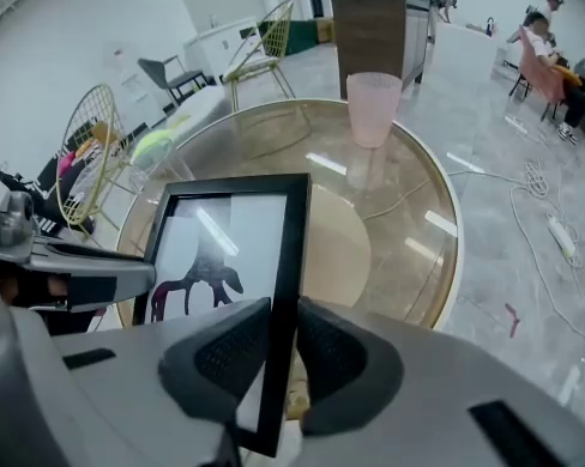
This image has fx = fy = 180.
Distance (the pink cup @ [372, 110], point [185, 83])	188.3 cm
proximity winner point [185, 83] vs the pink cup @ [372, 110]	The pink cup @ [372, 110]
point [430, 79] minus point [409, 114] depth	22.3 cm
point [309, 49] observed depth	224.2 cm
depth to point [138, 169]	20.4 cm
point [452, 196] z-depth	18.8 cm
depth reading for point [420, 85]	110.0 cm
